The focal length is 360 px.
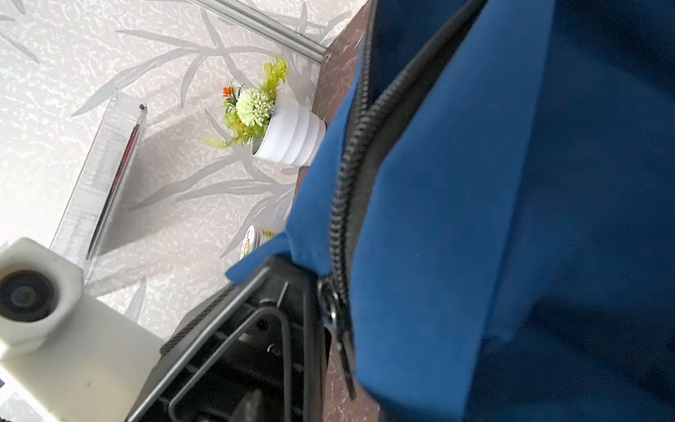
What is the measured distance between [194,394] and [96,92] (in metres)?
0.750

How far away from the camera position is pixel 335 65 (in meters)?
0.762

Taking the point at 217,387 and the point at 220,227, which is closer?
the point at 217,387

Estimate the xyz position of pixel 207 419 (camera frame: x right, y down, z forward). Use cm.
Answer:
(-4.5, 6.6, 12.2)

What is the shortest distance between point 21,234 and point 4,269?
642 millimetres

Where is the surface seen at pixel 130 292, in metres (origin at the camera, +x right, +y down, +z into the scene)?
(-0.396, 0.146, 0.668)

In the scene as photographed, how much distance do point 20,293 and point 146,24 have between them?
2.557ft

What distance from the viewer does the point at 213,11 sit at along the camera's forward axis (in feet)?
2.627

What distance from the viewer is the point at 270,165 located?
830 millimetres

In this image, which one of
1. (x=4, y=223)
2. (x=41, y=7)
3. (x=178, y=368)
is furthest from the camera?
(x=41, y=7)

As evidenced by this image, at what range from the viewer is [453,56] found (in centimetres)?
9.3

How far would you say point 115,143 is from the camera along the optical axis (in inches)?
23.21

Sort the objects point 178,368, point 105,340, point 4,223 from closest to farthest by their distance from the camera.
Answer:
point 178,368
point 105,340
point 4,223

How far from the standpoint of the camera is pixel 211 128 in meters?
0.773

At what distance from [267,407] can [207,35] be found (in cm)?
83.9

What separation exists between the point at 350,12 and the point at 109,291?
2.350 ft

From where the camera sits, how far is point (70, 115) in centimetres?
64.9

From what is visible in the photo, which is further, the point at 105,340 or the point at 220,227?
the point at 220,227

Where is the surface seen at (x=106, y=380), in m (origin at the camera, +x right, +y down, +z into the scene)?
(-0.089, 0.060, 0.134)

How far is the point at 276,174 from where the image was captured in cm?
83.4

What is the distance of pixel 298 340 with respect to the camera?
0.349 ft

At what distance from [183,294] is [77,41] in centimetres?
50.7

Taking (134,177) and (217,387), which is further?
(134,177)
